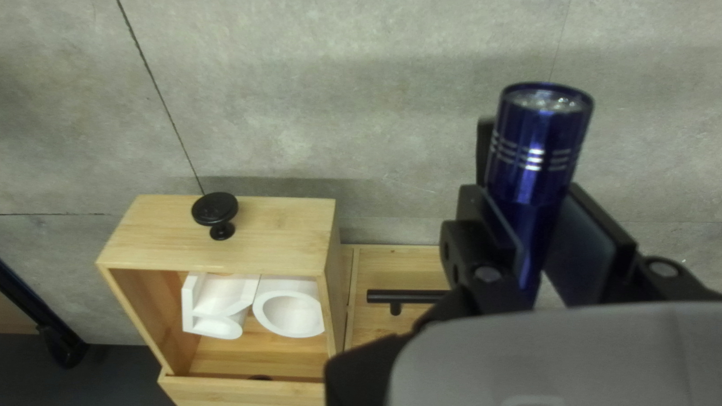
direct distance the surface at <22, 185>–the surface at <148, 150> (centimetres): 18
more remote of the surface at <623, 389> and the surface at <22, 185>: surface at <22, 185>
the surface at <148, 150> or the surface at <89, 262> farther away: surface at <89, 262>
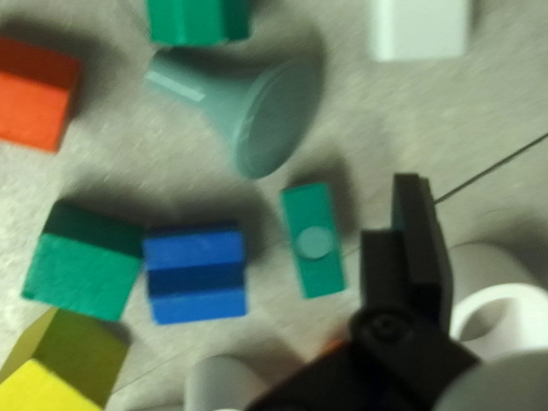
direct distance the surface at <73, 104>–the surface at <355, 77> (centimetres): 12
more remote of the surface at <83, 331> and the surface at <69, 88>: surface at <83, 331>
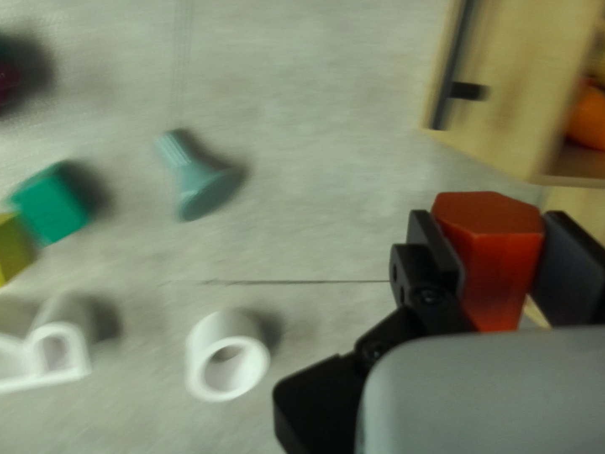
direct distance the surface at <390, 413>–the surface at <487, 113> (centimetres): 26
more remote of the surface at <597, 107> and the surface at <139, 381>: surface at <139, 381>
